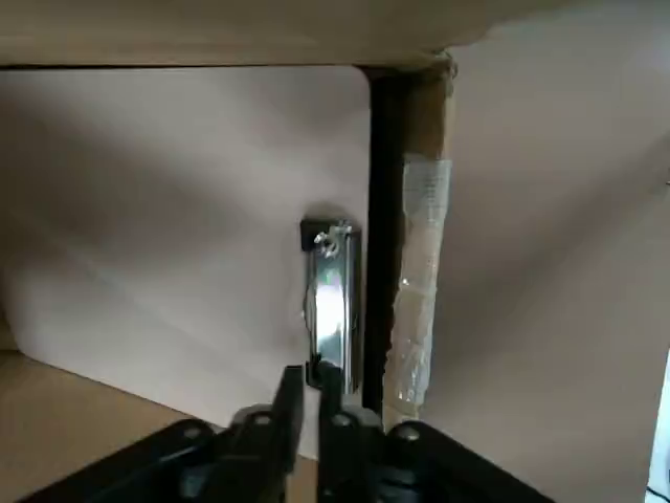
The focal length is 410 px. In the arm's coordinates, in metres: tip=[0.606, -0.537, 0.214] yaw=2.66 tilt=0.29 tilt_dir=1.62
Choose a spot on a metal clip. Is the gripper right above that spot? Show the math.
Metal clip: at (331, 241)
Going straight down, the gripper lands at: (294, 228)
Gap right in the picture ≈ 0.006 m
Gap up in the picture ≈ 0.063 m (measured parallel to the ground, though from here the point appears below the landing spot)
Picture right, in the arm's axes = (cos(yaw), sin(yaw)) = (cos(2.66), sin(2.66)) = (-0.886, 0.463)
Picture up, in the arm's axes = (-sin(yaw), cos(yaw)) = (-0.463, -0.886)
Move = gap right * picture right + gap up * picture up = 0.006 * (-0.886, 0.463) + 0.063 * (-0.463, -0.886) = (-0.034, -0.053) m
New position = tip + move = (0.606, -0.537) + (-0.034, -0.053) = (0.572, -0.590) m
Distance to move = sqrt((-0.034)^2 + (-0.053)^2) = 0.063 m
Lined up (within 0.02 m)? 0.063 >= 0.02, so no
